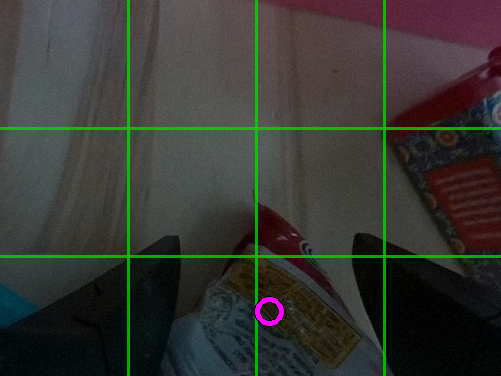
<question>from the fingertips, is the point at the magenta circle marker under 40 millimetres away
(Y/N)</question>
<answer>Y</answer>
